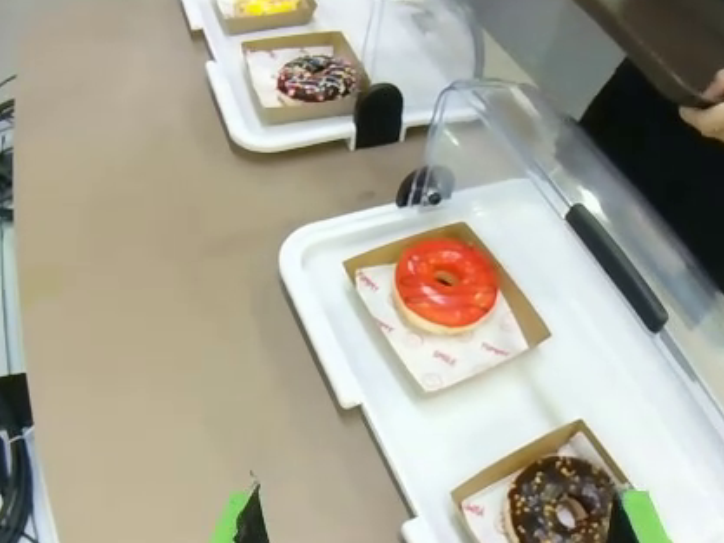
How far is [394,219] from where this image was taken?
22.95 inches

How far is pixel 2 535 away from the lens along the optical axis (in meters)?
0.512

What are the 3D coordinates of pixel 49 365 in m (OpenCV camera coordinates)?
(-0.268, 0.074, 0.488)

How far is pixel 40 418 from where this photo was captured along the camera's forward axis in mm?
457

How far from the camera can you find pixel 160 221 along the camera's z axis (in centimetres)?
59.4

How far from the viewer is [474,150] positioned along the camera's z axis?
0.532 m

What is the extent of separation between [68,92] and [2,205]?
0.188m

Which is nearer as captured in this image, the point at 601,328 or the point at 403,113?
the point at 601,328

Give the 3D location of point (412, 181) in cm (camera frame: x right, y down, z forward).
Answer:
(4.5, -8.2, 56.4)

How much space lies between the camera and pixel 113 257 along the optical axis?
56.3 centimetres

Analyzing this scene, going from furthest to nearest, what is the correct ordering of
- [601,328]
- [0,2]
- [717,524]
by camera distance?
[0,2] > [601,328] > [717,524]

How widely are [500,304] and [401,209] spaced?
131 millimetres

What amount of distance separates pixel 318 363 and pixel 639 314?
271 mm

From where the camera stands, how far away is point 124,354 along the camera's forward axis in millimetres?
501

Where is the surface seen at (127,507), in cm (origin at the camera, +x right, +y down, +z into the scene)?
(-17.7, 17.0, 42.2)

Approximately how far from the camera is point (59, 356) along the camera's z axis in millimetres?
494

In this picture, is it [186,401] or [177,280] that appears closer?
[186,401]

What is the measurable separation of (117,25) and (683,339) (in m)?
0.836

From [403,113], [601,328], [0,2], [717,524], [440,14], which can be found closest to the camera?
[717,524]

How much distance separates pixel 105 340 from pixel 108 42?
1.616 feet

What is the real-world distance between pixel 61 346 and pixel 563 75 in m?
2.422

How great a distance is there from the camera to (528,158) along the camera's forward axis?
1.352 ft

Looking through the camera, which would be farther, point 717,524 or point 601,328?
point 601,328
